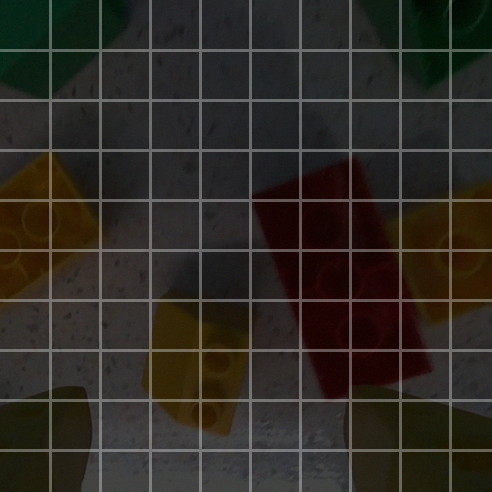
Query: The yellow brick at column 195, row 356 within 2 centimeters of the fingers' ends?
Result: no
